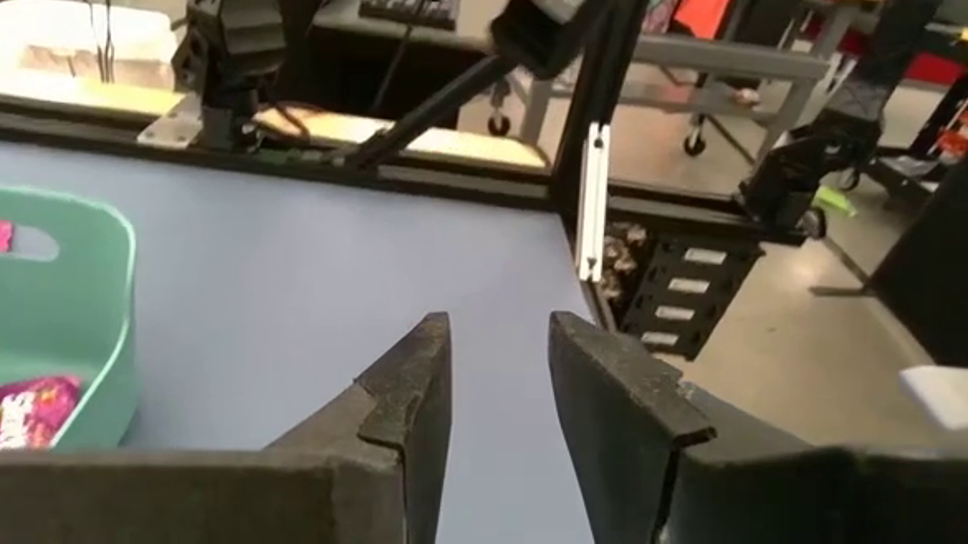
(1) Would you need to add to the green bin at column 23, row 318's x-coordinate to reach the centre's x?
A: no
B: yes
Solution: B
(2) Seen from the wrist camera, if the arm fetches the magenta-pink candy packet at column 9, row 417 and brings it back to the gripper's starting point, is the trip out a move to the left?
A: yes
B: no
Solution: A
